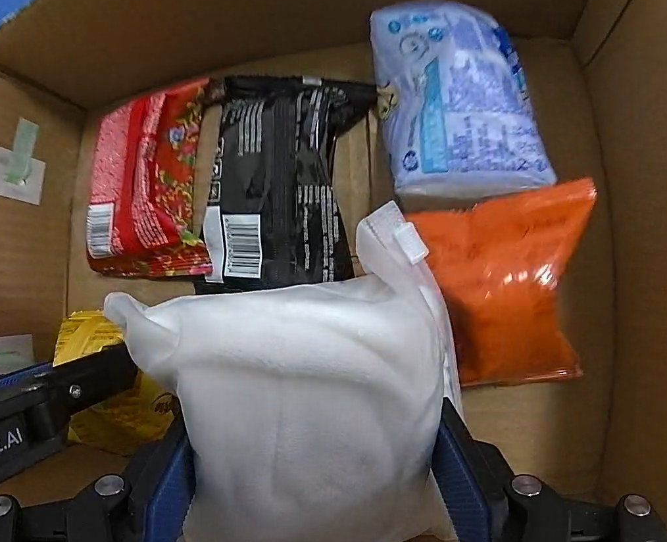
(1) Estimate depth: the point at x=371, y=231.
Solution: 4.8in
(2) Estimate how far from the lens the point at x=85, y=160 is.
Solution: 9.1in
(3) how far apart the point at x=441, y=287 and the point at x=85, y=160
Solution: 9.6in
(4) the depth at the point at x=38, y=225?
Solution: 8.1in
(5) distance camera the point at x=441, y=287
Solution: 4.8in
(6) Work out which of the point at x=281, y=10 and the point at x=462, y=210 is closer to the camera.
Solution: The point at x=462, y=210
(7) is the point at x=118, y=129 further away than 6in from cam
Solution: Yes
